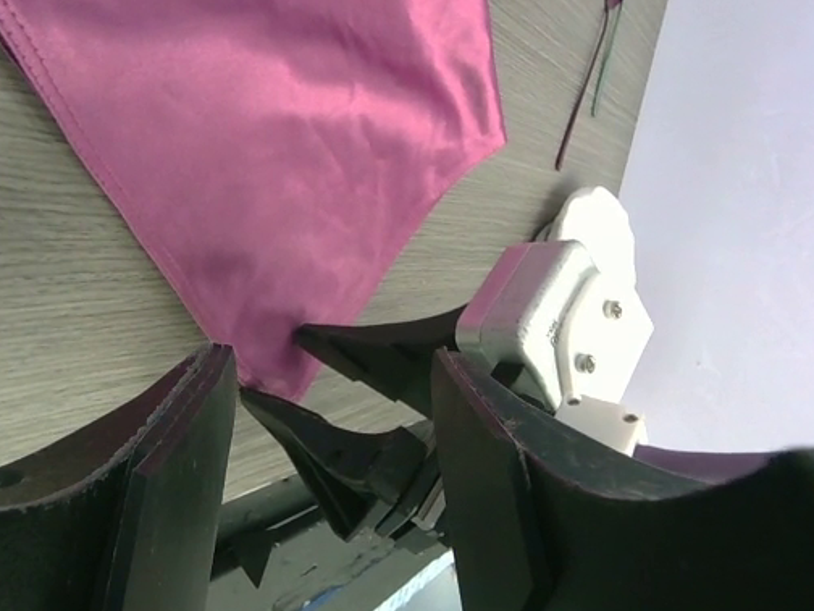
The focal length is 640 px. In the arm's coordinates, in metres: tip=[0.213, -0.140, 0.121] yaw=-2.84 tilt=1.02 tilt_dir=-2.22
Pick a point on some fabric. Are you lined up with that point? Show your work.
Fabric: at (259, 60)
Where the gripper would land if it went straight down: (70, 260)
Gap right in the picture ≈ 0.090 m
Gap up in the picture ≈ 0.061 m
Picture right, in the arm's axes = (cos(yaw), sin(yaw)) = (cos(-2.84), sin(-2.84)) = (-0.955, -0.297)
Picture up, in the arm's axes = (-sin(yaw), cos(yaw)) = (0.297, -0.955)
Move = gap right * picture right + gap up * picture up = 0.090 * (-0.955, -0.297) + 0.061 * (0.297, -0.955) = (-0.068, -0.085) m
Target = tip + move = (0.213, -0.140) + (-0.068, -0.085) = (0.145, -0.225) m
Length of the move = sqrt((-0.068)^2 + (-0.085)^2) = 0.109 m
Lined up (within 0.02 m)? 0.109 >= 0.02, so no
